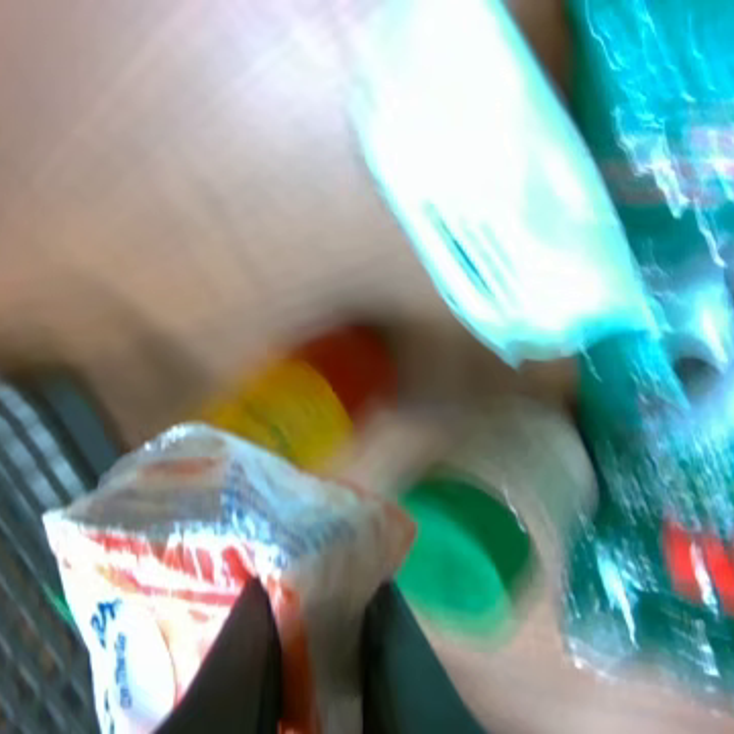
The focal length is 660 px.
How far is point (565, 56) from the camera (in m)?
0.22
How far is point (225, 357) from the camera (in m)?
0.41
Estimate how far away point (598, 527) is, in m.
0.29
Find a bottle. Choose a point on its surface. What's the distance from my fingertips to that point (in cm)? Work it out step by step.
Where the fingertips would meet: pixel (325, 607), depth ≈ 9.5 cm
Bottle: pixel (298, 406), depth ≈ 28.4 cm
Forward = object depth − fingertip depth = 28.4 − 9.5 = 18.9 cm
Right of the fingertips ≈ -1.2 cm
Down from the fingertips ≈ -1.7 cm
Straight-line distance = √(forward² + right² + down²) = √(18.9² + (-1.2)² + (-1.7)²) = 19.0 cm
